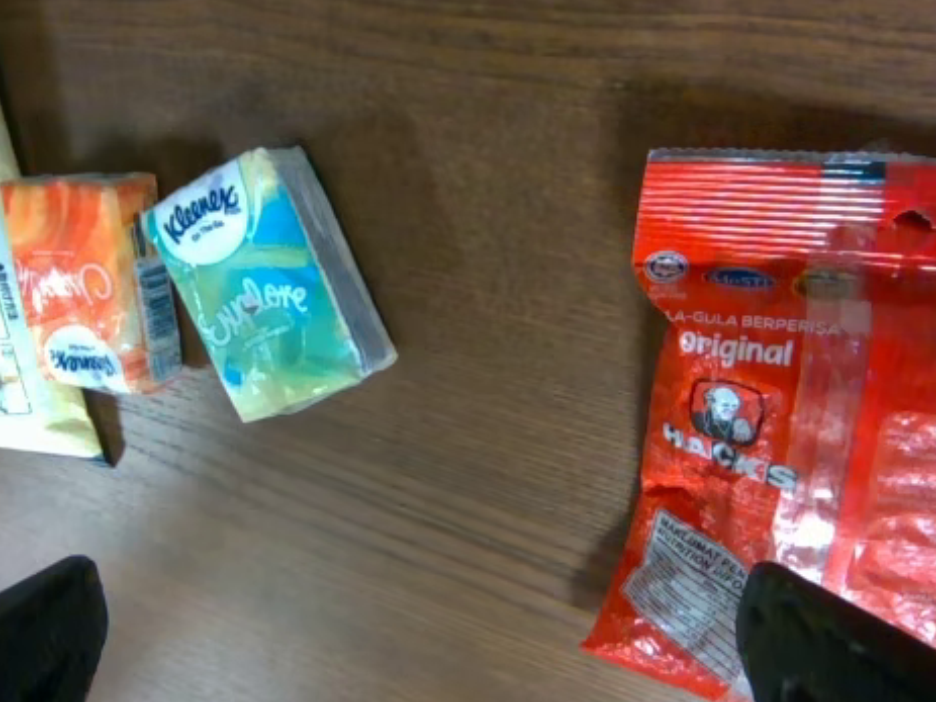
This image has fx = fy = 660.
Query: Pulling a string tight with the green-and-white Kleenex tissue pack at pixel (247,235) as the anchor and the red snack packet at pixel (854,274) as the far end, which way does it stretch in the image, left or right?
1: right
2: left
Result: 1
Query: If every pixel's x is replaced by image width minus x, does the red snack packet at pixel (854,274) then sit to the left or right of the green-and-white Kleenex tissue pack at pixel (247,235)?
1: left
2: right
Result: 1
